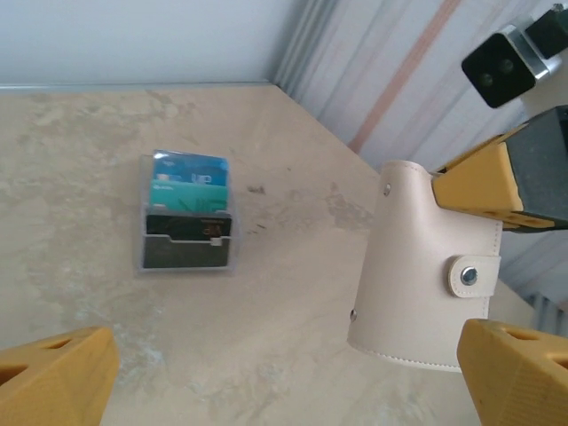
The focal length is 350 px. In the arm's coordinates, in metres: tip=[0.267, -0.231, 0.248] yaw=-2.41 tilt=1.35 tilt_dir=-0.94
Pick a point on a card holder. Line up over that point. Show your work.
Card holder: at (424, 266)
Spot straight below the gripper: below the picture
Gap right in the picture ≈ 0.086 m
Gap up in the picture ≈ 0.068 m
Picture right, in the arm's axes = (cos(yaw), sin(yaw)) = (cos(-2.41), sin(-2.41)) = (-0.744, -0.668)
Picture up, in the arm's axes = (-sin(yaw), cos(yaw)) = (0.668, -0.744)
Move = gap right × picture right + gap up × picture up = 0.086 × (-0.744, -0.668) + 0.068 × (0.668, -0.744) = (-0.019, -0.108) m
New position = tip + move = (0.267, -0.231) + (-0.019, -0.108) = (0.248, -0.339) m
Length of the move = √((-0.019)² + (-0.108)²) = 0.110 m
Lined up before the move (within 0.02 m)? 0.110 ≥ 0.02, so no
